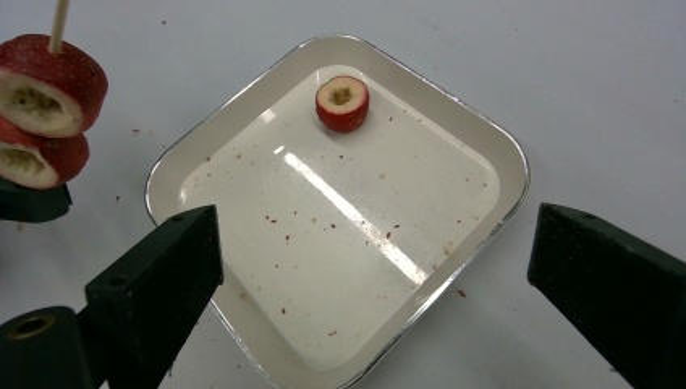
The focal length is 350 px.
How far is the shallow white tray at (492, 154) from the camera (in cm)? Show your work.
True size ≈ 15.1 cm
Edges: (217, 314), (433, 86)
Size in the image = √((433 - 217)² + (314 - 86)²) = 314 px
Distance = focal length × true size / size in the image = 350 × 15.1 / 314 = 16.8 cm
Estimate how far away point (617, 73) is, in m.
0.19
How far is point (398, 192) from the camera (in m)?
0.18
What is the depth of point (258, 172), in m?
0.20
